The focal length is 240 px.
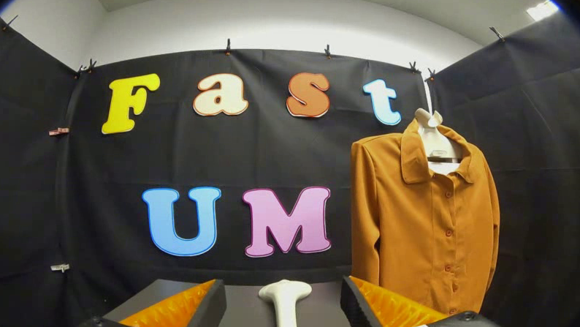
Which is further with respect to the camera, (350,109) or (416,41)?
(416,41)

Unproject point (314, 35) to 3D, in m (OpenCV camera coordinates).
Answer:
(0.144, -0.838, 1.177)

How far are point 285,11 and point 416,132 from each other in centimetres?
124.4

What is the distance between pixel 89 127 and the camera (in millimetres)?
831

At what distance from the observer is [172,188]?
0.880 metres

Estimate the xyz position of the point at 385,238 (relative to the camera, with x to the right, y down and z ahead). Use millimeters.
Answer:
(191, 166, 428)

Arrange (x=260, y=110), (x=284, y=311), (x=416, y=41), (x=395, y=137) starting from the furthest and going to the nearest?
(x=416, y=41) → (x=260, y=110) → (x=395, y=137) → (x=284, y=311)

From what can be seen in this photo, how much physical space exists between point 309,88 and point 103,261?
133.3 centimetres

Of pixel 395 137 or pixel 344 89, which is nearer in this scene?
pixel 395 137

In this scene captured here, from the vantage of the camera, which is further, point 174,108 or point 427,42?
point 427,42

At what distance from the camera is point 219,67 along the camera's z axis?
39.83 inches

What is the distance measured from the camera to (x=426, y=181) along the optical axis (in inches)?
17.97

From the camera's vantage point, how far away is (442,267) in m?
0.409

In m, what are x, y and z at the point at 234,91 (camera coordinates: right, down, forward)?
(-0.244, -0.369, 1.003)

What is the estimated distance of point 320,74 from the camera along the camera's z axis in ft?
3.637

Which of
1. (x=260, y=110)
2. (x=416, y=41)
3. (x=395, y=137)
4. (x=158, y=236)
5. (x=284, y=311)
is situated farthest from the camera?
(x=416, y=41)

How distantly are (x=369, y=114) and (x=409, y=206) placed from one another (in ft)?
2.593

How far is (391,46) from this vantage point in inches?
50.24

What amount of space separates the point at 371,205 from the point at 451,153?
0.273 metres

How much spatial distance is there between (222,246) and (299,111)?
2.421 ft

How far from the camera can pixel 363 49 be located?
48.12 inches

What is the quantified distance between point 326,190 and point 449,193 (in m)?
0.599

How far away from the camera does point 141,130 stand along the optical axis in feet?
2.915
